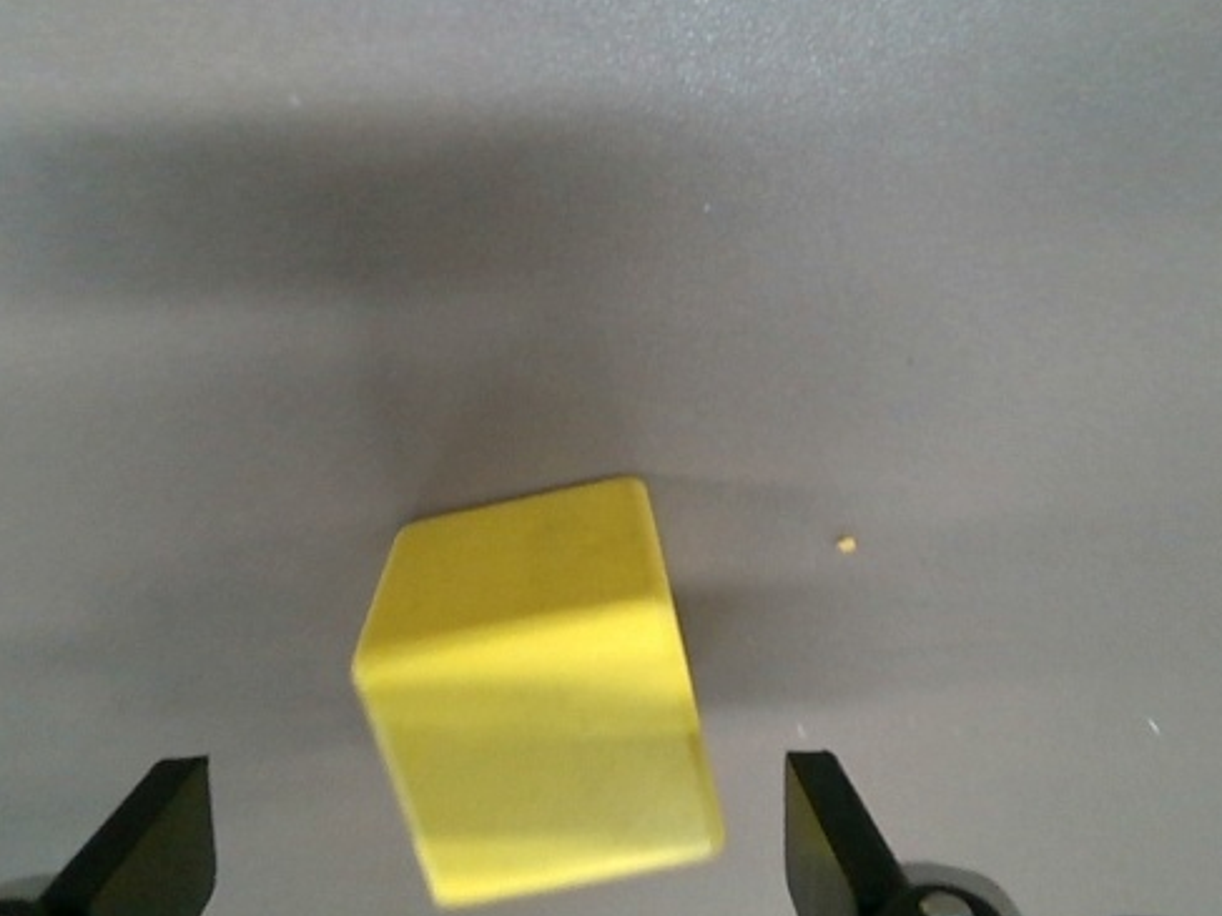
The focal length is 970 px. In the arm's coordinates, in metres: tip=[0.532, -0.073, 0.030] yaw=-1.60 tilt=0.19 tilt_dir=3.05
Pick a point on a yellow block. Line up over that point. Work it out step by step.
Yellow block: pixel (545, 691)
Spot straight below the gripper: (499, 771)
Gap right in the picture ≈ 0.008 m
Gap up in the picture ≈ 0.021 m
Picture right, in the arm's axes = (cos(yaw), sin(yaw)) = (cos(-1.60), sin(-1.60)) = (-0.029, -1.000)
Picture up, in the arm's axes = (-sin(yaw), cos(yaw)) = (1.000, -0.029)
Move = gap right * picture right + gap up * picture up = 0.008 * (-0.029, -1.000) + 0.021 * (1.000, -0.029) = (0.021, -0.009) m
Goal = tip + move = (0.532, -0.073) + (0.021, -0.009) = (0.553, -0.082) m
Length of the move = sqrt(0.021^2 + (-0.009)^2) = 0.023 m
Lined up before the move (within 0.02 m)? 0.023 >= 0.02, so no
